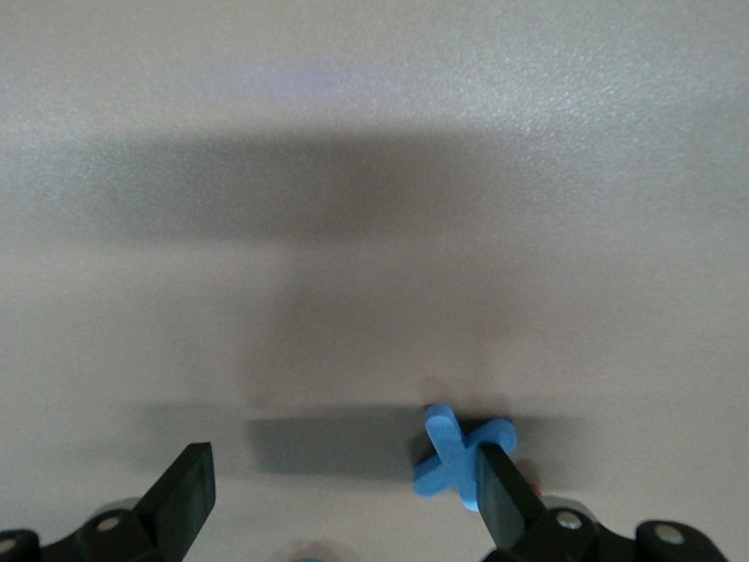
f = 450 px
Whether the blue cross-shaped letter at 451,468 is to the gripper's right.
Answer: yep
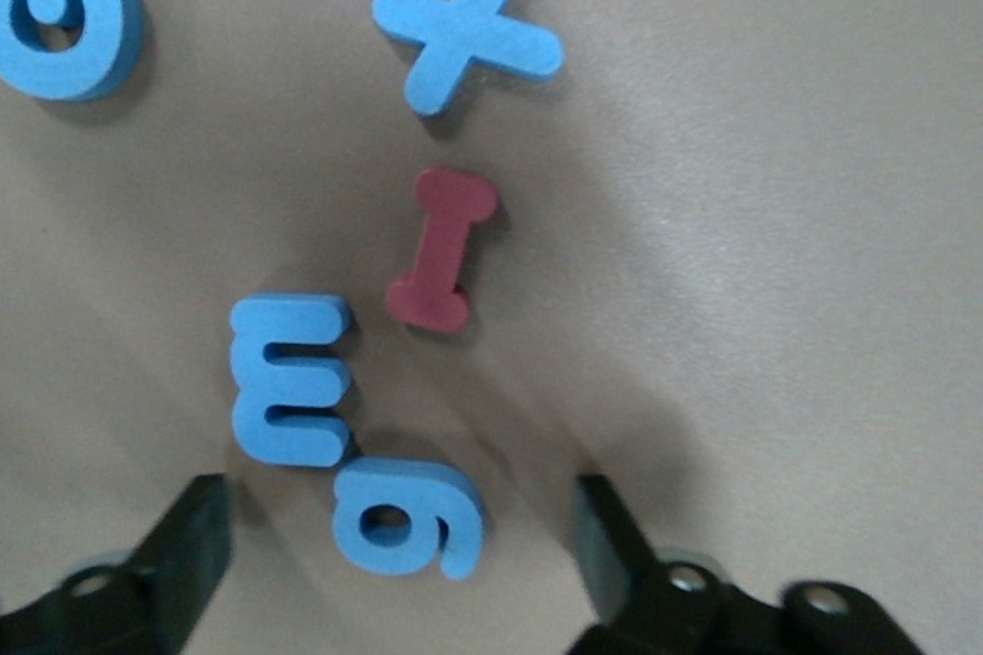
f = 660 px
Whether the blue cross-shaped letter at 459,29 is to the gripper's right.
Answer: yep
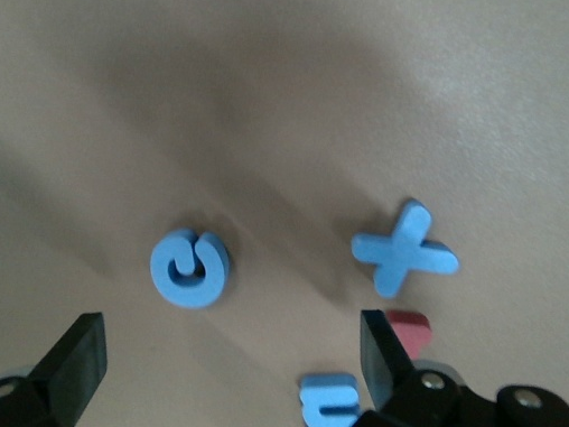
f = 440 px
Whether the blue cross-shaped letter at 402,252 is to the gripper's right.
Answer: yep
